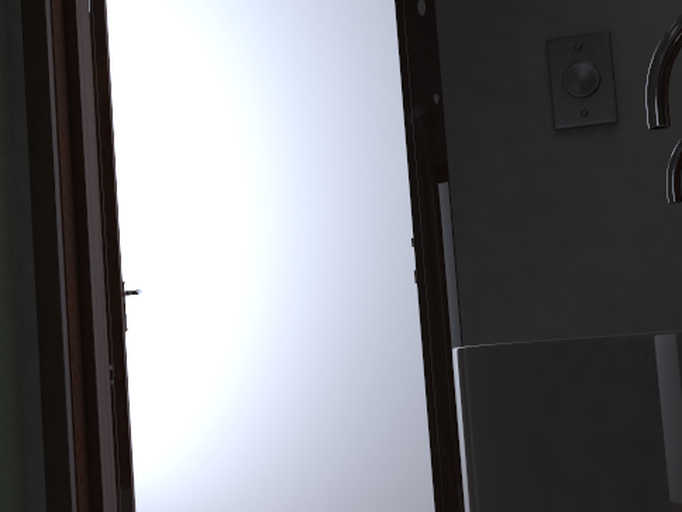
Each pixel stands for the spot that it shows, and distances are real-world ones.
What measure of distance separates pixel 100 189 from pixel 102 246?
126 millimetres

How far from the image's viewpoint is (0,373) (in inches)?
95.9

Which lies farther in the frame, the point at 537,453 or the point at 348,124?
the point at 348,124

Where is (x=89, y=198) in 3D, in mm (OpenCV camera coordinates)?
(-531, -122, 2604)

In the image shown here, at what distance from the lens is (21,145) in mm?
2555

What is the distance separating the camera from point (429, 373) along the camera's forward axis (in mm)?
2371

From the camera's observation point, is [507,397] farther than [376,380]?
No

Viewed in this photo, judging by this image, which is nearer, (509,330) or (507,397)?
(507,397)

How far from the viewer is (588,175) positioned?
88.3 inches

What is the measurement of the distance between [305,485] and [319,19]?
1.50m

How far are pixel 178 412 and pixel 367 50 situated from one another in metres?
1.34

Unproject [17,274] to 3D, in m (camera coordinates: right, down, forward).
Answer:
(-0.67, 0.04, 2.54)

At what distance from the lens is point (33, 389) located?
2512mm

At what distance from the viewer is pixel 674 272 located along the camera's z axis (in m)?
2.19

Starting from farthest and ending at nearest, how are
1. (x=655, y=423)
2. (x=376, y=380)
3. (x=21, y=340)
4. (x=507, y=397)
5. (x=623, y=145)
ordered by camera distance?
(x=376, y=380) > (x=21, y=340) > (x=623, y=145) > (x=507, y=397) > (x=655, y=423)

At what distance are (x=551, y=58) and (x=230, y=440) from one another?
2.17m

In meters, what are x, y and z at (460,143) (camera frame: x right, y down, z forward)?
(0.21, -0.21, 2.31)

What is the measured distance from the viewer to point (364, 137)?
4009 mm

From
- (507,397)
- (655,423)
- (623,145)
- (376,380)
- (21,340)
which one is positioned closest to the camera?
(655,423)

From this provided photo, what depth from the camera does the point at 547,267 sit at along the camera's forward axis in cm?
225

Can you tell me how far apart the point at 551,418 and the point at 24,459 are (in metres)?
1.75

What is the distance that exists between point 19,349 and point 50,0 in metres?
0.73

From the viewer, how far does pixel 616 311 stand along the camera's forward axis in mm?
2216
